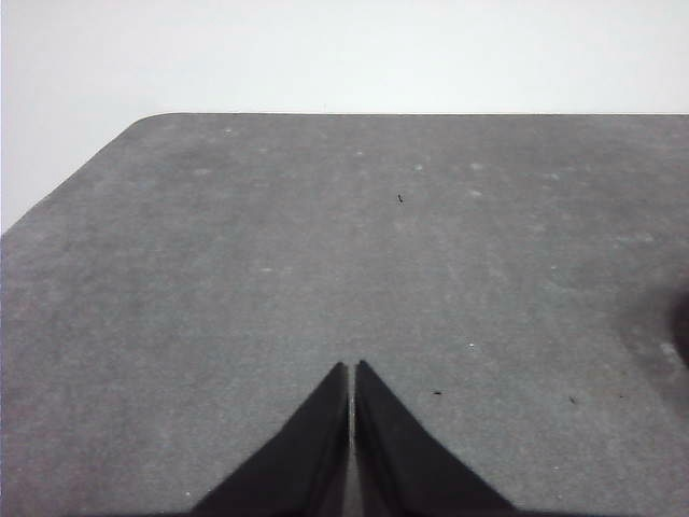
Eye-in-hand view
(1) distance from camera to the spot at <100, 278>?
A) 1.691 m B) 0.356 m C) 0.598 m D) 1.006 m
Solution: B)
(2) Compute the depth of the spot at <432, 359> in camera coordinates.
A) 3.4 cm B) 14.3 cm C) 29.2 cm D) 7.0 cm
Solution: C)
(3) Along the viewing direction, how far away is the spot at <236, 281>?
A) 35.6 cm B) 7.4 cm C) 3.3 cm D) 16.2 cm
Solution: A)
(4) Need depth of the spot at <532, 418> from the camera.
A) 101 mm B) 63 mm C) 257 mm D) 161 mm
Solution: C)
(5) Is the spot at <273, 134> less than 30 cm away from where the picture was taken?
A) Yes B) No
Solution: B)
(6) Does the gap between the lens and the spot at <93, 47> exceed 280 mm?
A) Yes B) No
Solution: A)
